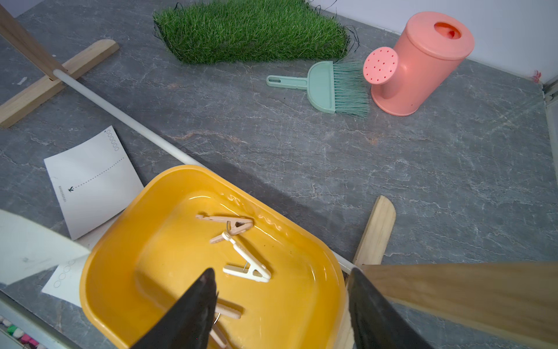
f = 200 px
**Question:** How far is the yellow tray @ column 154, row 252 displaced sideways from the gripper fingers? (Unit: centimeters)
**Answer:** Roughly 16.6 centimeters to the left.

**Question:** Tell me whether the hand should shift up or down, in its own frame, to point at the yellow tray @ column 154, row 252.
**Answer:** Move the gripper down.

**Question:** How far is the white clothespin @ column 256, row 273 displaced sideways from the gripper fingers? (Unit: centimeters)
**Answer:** Roughly 3.2 centimeters to the left.

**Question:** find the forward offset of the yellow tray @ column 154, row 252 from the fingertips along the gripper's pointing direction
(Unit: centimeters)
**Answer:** 11.9 centimeters in the pointing direction.

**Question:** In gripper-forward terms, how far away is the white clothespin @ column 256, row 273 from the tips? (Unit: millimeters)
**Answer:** It's 104 millimeters.

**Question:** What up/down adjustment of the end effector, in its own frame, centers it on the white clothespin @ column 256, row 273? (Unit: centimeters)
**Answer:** It's 13.1 centimeters down.

